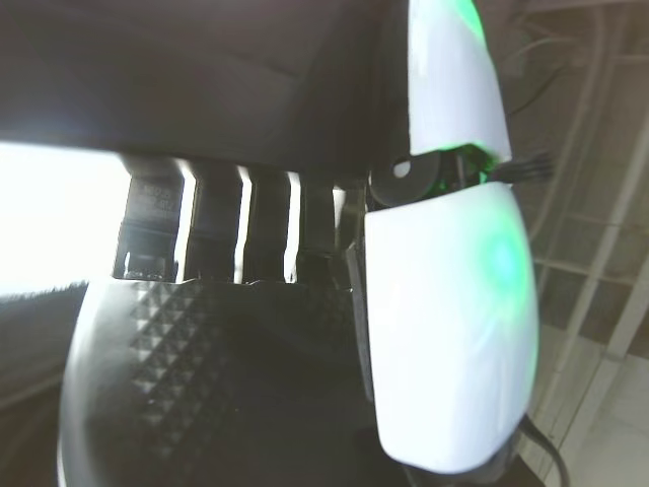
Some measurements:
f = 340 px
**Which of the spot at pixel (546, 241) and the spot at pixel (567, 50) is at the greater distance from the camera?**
the spot at pixel (546, 241)

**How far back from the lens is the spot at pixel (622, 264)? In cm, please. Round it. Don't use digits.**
one hundred ninety-four centimetres

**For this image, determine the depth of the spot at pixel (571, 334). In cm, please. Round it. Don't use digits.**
two hundred seventeen centimetres

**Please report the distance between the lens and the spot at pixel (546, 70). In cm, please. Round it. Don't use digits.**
one hundred seventy-seven centimetres

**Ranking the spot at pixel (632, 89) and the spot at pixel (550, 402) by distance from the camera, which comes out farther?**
the spot at pixel (550, 402)

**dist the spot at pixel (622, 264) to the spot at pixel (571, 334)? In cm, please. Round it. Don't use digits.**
fifty-three centimetres

